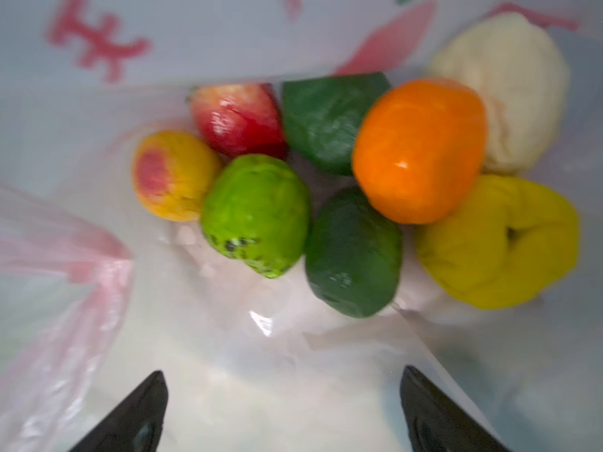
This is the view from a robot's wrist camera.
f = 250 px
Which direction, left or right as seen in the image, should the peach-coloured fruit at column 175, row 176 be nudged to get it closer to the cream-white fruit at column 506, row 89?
right
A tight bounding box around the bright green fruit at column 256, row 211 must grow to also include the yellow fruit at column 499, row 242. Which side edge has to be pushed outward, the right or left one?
right
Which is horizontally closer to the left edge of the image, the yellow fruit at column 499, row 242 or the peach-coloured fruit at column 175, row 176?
the peach-coloured fruit
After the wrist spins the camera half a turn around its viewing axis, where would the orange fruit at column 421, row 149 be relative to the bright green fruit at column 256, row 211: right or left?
left
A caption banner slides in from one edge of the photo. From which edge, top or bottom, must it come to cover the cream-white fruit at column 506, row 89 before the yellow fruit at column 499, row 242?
top
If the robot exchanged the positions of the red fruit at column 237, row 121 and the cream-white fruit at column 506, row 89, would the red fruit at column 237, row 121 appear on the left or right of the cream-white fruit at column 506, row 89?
right
